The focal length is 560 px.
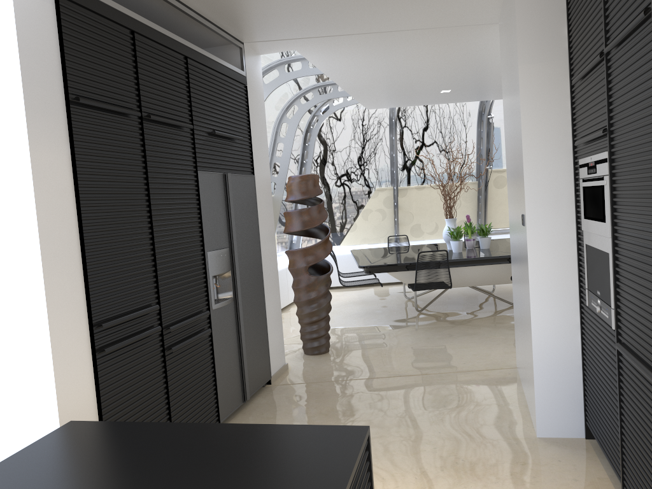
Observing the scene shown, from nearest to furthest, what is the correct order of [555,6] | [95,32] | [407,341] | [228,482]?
[228,482]
[95,32]
[555,6]
[407,341]

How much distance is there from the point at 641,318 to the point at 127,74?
9.00 feet

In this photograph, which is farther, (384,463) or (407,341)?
(407,341)

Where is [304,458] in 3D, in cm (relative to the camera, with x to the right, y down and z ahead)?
(-6, 56, 147)

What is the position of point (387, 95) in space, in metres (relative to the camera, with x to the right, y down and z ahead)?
(0.82, -1.98, 7.50)

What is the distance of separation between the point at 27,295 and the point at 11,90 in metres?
0.86

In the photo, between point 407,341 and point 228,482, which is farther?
point 407,341

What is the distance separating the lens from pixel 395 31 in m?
4.70

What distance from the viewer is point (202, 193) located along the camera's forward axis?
3.83 meters

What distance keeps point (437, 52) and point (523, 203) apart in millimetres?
2601

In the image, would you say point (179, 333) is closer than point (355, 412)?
Yes

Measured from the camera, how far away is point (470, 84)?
23.6ft

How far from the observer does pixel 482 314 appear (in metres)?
7.09

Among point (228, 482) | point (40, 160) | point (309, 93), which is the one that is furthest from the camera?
point (309, 93)

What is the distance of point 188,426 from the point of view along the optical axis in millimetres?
1748

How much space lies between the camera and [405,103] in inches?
325

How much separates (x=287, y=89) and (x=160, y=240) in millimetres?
4986

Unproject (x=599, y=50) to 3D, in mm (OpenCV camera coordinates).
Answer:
(1249, -886, 2580)

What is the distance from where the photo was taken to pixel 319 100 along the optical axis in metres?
8.18

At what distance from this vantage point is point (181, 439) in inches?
65.1

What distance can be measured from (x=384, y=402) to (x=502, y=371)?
1.18m

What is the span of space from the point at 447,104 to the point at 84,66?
771 cm

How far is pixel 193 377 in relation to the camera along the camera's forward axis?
141 inches
